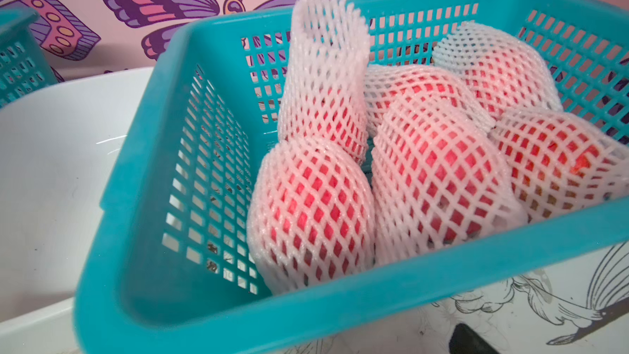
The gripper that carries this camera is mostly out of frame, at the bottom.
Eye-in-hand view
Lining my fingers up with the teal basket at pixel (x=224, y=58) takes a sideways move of 10.5 cm to the left.
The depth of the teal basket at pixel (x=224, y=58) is 22.5 cm.
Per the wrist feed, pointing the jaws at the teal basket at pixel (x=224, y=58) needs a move up.
